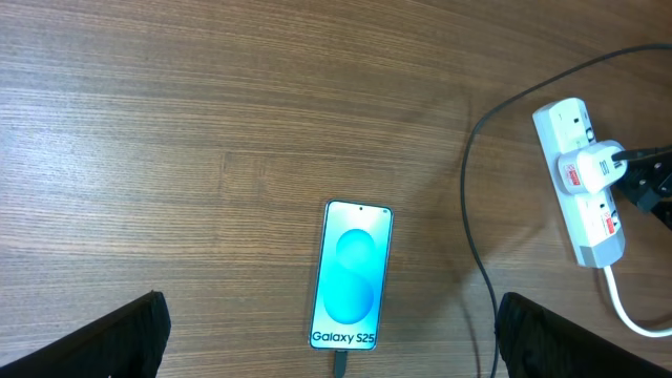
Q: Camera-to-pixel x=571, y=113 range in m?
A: About 0.396 metres.
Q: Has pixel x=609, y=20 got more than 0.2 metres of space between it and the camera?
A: Yes.
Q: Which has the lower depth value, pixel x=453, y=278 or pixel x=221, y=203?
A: Pixel x=221, y=203.
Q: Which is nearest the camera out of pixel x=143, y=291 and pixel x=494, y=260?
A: Pixel x=143, y=291.
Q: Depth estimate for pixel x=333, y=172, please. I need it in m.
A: About 0.346 metres.
